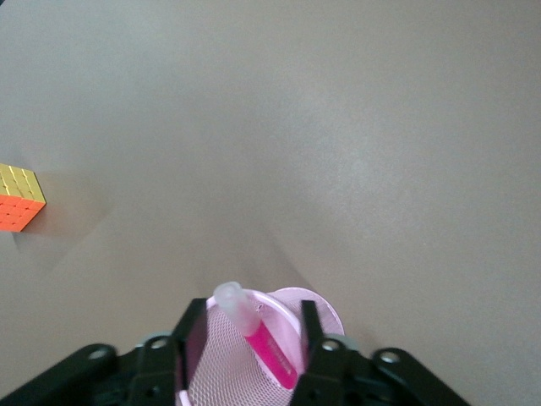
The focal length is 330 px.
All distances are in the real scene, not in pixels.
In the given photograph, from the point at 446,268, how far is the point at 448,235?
0.078ft

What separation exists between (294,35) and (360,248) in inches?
8.33

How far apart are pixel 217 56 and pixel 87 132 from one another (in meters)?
0.196

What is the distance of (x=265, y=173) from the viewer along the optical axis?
30.2 centimetres

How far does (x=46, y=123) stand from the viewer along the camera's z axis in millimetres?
444

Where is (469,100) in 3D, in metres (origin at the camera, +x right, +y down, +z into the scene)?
(0.149, -0.081, 0.246)

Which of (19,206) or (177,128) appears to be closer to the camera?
(177,128)

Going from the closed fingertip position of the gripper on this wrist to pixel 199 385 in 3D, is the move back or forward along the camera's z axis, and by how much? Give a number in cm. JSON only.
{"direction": "forward", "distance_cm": 3.9}

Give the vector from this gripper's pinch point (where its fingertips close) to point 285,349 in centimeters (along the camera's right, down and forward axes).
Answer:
(1.9, 3.5, 5.8)

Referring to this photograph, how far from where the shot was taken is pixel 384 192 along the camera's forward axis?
0.259 m

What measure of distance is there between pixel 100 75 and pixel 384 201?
1.265ft

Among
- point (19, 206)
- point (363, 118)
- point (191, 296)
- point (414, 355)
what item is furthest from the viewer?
point (19, 206)

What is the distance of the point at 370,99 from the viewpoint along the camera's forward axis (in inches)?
10.86

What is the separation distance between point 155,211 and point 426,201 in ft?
0.848

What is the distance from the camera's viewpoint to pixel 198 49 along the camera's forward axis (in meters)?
0.360

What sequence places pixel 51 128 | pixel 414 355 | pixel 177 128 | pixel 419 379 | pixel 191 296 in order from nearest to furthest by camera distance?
pixel 419 379 → pixel 414 355 → pixel 191 296 → pixel 177 128 → pixel 51 128

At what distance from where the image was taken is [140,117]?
377 mm

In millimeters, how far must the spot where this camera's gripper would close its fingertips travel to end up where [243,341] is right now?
94

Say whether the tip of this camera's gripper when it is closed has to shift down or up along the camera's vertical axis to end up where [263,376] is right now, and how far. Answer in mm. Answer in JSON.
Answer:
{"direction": "down", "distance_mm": 70}

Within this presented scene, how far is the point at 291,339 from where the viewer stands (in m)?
0.220

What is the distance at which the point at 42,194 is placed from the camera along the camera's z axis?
0.421 meters

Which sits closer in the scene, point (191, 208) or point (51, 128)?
point (191, 208)

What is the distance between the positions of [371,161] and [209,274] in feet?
0.580

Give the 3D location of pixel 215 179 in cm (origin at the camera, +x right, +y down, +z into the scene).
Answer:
(-5.7, -2.6, 32.2)

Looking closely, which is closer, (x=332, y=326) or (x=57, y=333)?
(x=332, y=326)

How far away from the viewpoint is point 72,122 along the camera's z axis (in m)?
0.423

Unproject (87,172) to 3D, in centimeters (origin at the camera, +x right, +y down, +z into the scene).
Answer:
(-22.6, -4.2, 39.6)
